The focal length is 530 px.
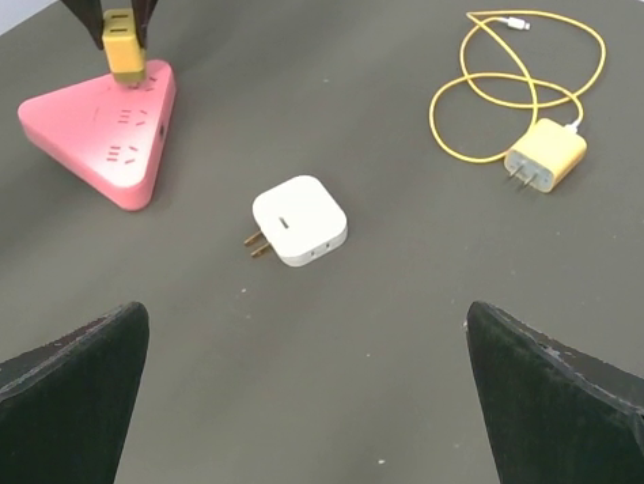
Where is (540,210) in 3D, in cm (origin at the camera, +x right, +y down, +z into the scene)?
(16.3, -2.4, 39.7)

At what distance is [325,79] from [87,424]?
17.14 inches

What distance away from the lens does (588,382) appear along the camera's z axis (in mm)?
90

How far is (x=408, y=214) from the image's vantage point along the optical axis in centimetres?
40.6

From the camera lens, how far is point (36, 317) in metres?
0.385

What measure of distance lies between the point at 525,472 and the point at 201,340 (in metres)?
0.284

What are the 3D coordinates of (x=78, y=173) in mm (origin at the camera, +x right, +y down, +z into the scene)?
(-200, -56, 434)

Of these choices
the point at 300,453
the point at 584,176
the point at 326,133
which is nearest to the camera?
the point at 300,453

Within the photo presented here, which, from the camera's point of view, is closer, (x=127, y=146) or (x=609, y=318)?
(x=609, y=318)

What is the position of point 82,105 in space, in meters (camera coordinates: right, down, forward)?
(-0.202, -0.115, 0.445)

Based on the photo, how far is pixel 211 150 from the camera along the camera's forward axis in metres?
0.461

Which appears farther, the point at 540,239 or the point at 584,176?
the point at 584,176

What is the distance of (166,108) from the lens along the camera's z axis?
0.464 meters

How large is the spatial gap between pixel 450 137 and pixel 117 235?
0.282 metres

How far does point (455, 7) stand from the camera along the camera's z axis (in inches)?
21.26

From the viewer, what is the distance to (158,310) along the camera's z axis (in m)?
0.380

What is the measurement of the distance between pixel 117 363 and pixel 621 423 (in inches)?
4.09

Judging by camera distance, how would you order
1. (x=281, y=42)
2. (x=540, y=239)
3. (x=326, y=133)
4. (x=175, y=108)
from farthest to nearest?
(x=281, y=42)
(x=175, y=108)
(x=326, y=133)
(x=540, y=239)

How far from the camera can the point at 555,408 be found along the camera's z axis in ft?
0.315

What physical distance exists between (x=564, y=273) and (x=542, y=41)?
0.830 feet

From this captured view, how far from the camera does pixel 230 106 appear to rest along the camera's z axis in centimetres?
48.9

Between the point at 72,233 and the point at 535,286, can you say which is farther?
the point at 72,233

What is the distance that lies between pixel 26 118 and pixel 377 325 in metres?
0.327
